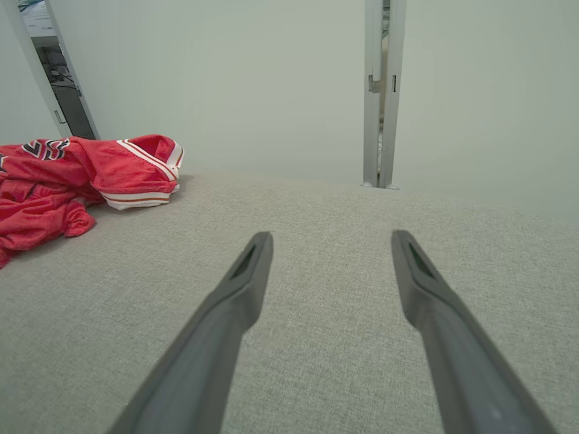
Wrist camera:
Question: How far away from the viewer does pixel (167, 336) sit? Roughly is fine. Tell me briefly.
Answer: About 253 millimeters from the camera.

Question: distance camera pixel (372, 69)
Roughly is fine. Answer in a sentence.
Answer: I'd say 647 millimeters.

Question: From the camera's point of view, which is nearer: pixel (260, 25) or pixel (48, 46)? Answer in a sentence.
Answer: Pixel (260, 25) is nearer.

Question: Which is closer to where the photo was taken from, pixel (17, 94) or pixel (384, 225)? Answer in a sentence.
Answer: Pixel (384, 225) is the nearer one.

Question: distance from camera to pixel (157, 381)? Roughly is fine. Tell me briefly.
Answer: Close to 62 millimeters.

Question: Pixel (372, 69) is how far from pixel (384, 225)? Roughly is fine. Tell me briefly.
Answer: Around 460 millimeters.

